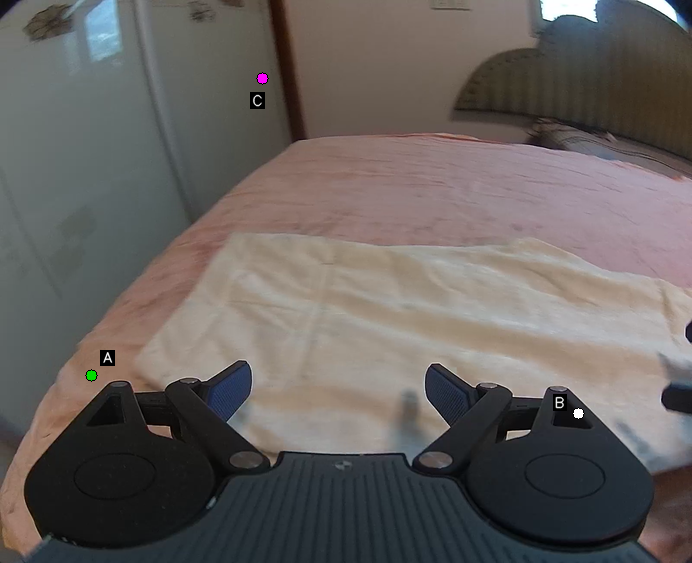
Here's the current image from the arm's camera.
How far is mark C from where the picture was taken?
115.7 cm
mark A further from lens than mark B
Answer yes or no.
yes
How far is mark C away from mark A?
138.4 cm
